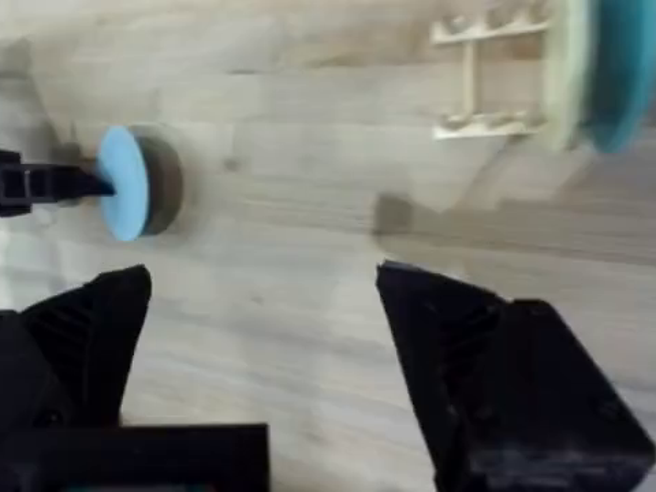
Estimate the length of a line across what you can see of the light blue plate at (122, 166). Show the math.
Physical span ≈ 11.7 cm
Opposite edges: (119, 127), (128, 241)
Span in pixels = √((128 − 119)² + (241 − 127)²) = 114 px
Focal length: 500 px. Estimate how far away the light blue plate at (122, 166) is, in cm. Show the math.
Depth = focal length × physical span / span in pixels = 500 × 11.7 / 114 = 51.3 cm
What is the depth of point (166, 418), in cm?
55.6
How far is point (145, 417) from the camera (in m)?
0.569
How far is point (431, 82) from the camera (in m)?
0.379
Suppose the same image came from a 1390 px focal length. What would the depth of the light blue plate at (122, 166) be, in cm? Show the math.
Depth = focal length × physical span / span in pixels = 1390 × 11.7 / 114 = 142.7 cm
